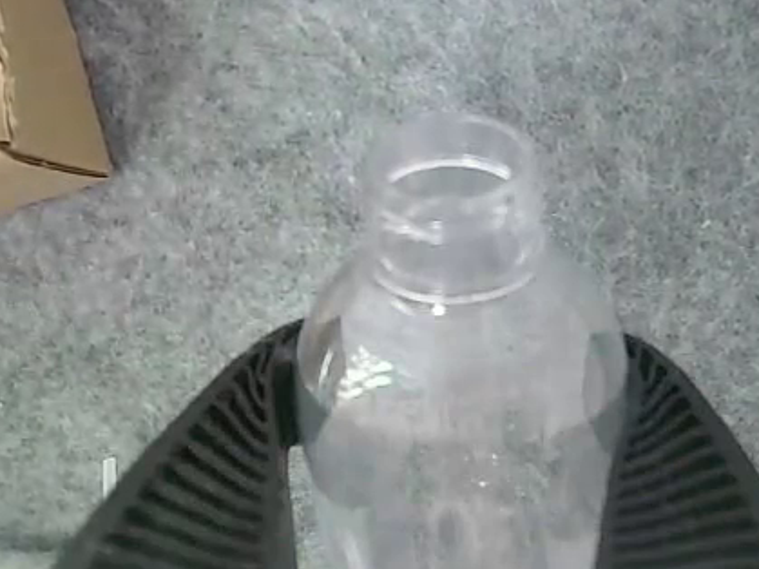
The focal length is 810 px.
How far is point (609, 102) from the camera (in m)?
0.217
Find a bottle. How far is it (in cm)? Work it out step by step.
Position in the image: (461, 394)
Endpoints: (299, 381), (624, 381)
Apparent size = 624 − 299 = 325 px
Real size ≈ 4.7 cm
Distance = focal length × real size / apparent size = 810 × 4.7 / 325 = 11.7 cm
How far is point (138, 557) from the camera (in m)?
0.081
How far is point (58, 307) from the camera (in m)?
0.216
